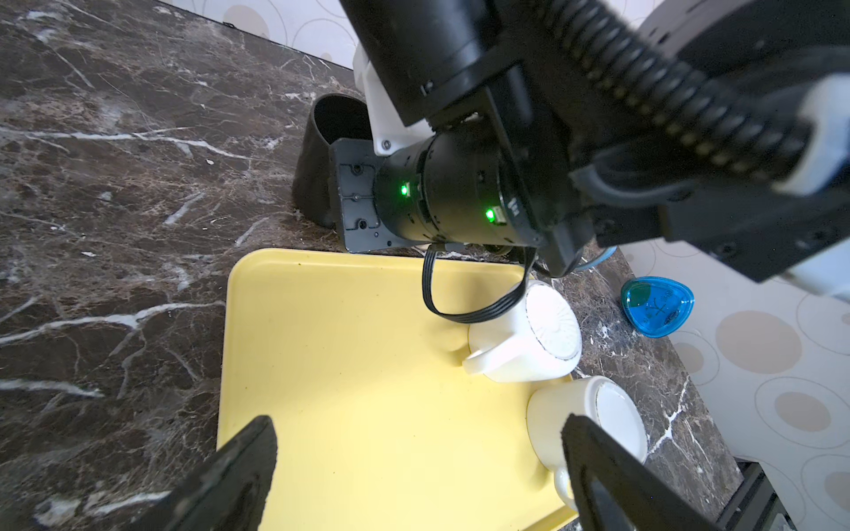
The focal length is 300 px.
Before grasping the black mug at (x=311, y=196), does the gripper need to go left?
yes
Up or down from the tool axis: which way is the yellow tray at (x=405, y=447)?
down
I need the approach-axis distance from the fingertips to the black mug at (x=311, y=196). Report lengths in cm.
23.0
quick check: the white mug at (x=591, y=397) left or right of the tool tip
right
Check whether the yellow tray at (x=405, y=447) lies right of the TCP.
no
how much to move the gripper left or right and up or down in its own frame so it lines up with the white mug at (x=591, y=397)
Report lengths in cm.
right 16.6 and down 14.5
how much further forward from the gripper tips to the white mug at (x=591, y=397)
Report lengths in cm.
13.9
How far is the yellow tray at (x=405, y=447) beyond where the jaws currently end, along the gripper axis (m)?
0.106
